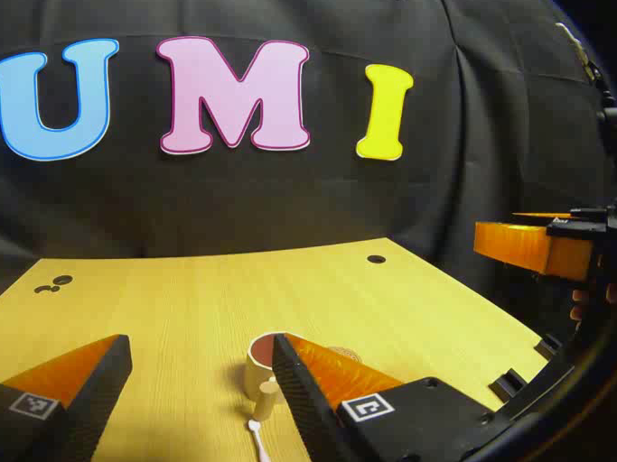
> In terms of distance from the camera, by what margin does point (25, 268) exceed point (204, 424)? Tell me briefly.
8.7 in farther.
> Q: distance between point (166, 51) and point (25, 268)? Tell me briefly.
Just about 29.3 in.
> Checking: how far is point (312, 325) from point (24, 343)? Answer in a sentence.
I'd say 20.3 in.
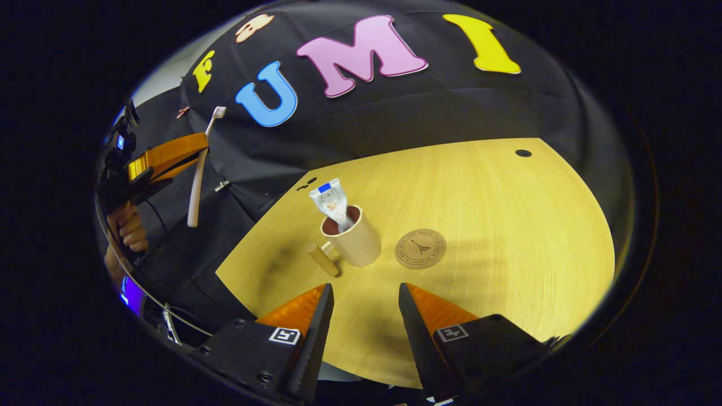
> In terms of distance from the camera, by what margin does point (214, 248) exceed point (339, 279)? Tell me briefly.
21.3 in farther.
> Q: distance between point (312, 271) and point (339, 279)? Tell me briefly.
Just about 2.8 in.
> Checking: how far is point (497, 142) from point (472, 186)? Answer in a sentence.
I'd say 11.7 in.
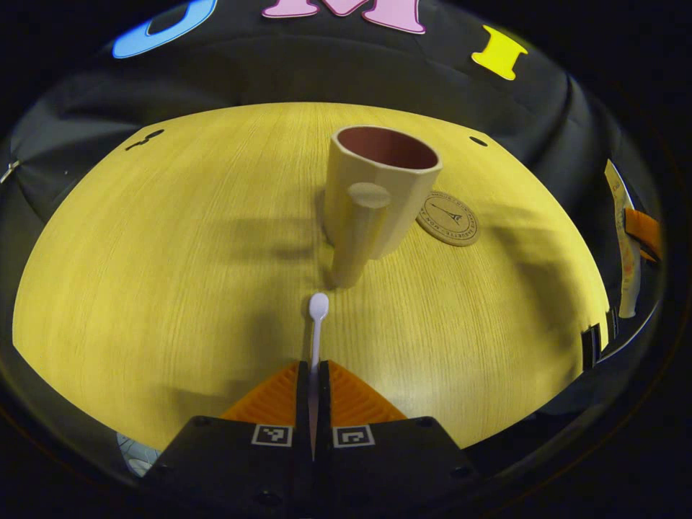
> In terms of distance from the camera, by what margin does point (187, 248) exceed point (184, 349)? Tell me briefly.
2.0 in farther.
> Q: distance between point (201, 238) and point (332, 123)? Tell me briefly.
Just about 13.8 in.
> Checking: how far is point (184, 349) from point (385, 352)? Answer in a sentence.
I'd say 5.9 in.
